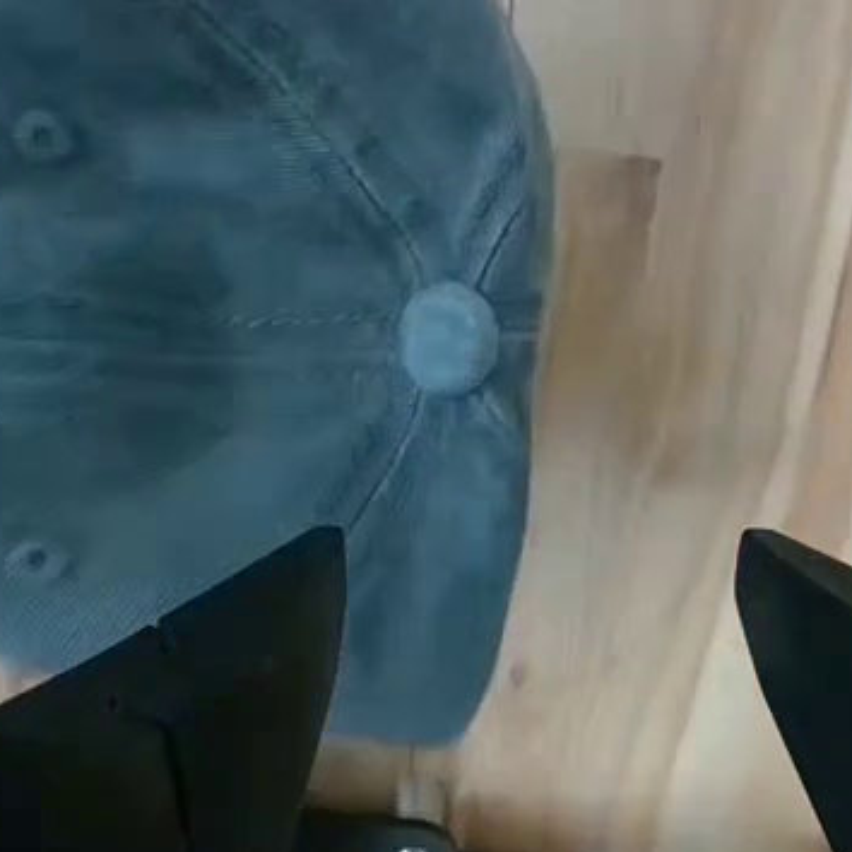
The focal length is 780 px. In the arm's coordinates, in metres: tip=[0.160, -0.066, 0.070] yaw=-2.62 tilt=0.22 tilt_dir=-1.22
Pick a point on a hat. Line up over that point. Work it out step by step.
Hat: at (107, 340)
Going straight down, the gripper lands at: (532, 552)
Offset right in the picture ≈ -0.065 m
Offset up in the picture ≈ 0.033 m
Picture right, in the arm's axes = (cos(yaw), sin(yaw)) = (cos(-2.62), sin(-2.62)) = (-0.867, -0.498)
Picture up, in the arm's axes = (-sin(yaw), cos(yaw)) = (0.498, -0.867)
Move = offset right × picture right + offset up × picture up = -0.065 × (-0.867, -0.498) + 0.033 × (0.498, -0.867) = (0.073, 0.004) m
Goal = tip + move = (0.160, -0.066) + (0.073, 0.004) = (0.233, -0.062) m
Length of the move = √(0.073² + 0.004²) = 0.073 m
Lined up before the move (within 0.02 m)? 0.073 ≥ 0.02, so no
